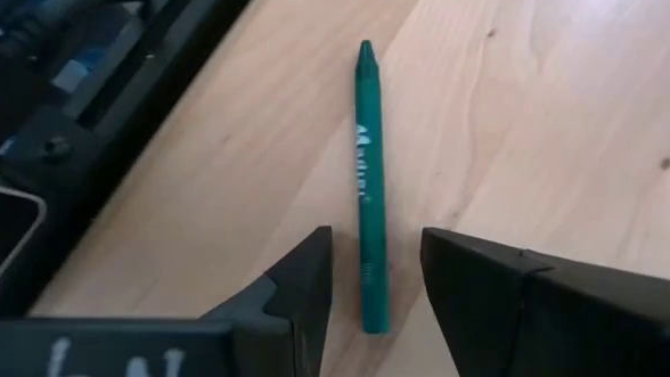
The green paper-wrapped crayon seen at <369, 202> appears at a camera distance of 104 mm.
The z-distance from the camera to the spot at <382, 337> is 106 mm.
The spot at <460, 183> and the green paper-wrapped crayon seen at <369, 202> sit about 31 mm from each other.
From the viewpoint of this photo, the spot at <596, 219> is 113 mm away.
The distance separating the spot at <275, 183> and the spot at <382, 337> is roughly 55 mm.
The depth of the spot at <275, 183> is 114 mm.
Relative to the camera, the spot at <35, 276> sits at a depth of 107 mm.
